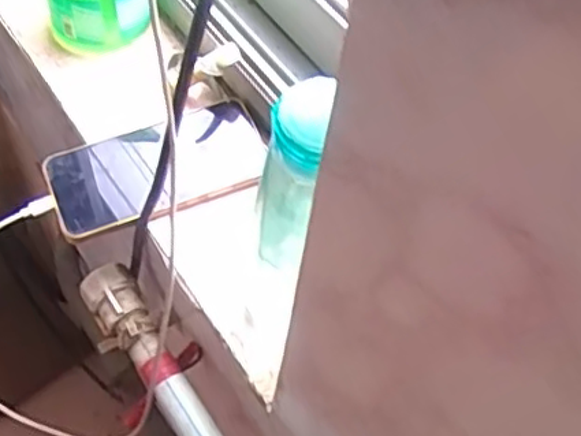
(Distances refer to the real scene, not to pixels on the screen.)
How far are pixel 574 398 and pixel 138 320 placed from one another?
40.6 cm

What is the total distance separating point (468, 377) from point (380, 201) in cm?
5.7

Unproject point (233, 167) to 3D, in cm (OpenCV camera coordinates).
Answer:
(-4.8, -4.2, 63.8)

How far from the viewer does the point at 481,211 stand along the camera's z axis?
179 millimetres

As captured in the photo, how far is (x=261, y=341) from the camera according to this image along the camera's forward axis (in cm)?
50.2

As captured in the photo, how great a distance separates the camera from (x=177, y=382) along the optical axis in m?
0.544

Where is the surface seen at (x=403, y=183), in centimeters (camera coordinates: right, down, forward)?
(2.8, -0.9, 20.2)

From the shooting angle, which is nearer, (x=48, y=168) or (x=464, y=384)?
(x=464, y=384)

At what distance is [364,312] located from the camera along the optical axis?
266 mm

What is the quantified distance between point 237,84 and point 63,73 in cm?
14.5

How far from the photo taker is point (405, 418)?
0.293 metres

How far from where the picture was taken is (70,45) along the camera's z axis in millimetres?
601

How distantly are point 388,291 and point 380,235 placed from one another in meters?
0.023

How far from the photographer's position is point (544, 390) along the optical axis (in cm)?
20.2

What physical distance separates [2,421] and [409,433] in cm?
118.6

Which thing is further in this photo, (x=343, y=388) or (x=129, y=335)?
(x=129, y=335)

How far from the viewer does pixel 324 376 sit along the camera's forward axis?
0.347m

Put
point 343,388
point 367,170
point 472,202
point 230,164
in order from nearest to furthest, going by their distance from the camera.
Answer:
point 472,202 → point 367,170 → point 343,388 → point 230,164

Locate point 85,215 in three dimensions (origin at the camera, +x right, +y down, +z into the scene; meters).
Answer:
(-0.144, -0.002, 0.536)

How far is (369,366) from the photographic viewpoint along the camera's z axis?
0.294 m

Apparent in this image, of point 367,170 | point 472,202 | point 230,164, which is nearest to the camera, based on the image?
point 472,202

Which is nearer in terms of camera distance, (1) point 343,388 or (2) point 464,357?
(2) point 464,357

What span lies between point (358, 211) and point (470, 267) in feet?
0.141
